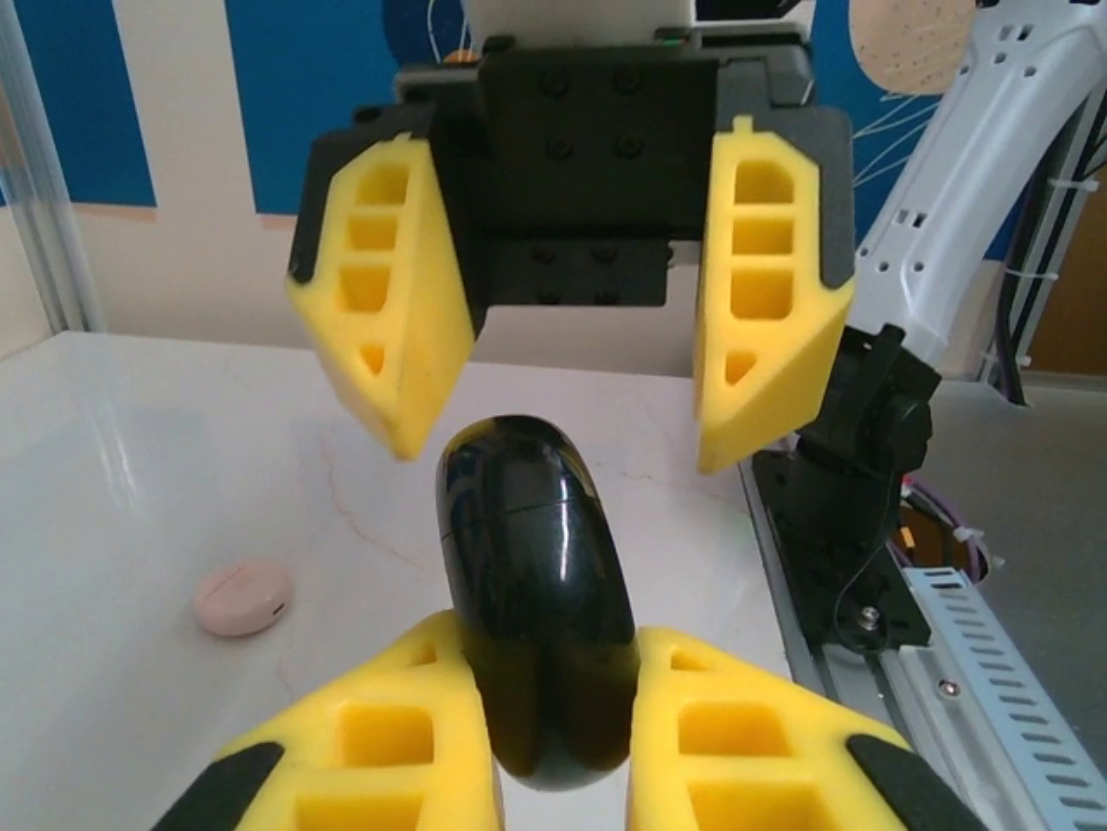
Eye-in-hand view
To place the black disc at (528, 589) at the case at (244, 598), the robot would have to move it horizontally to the left in the image.
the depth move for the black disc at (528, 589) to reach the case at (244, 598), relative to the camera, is farther
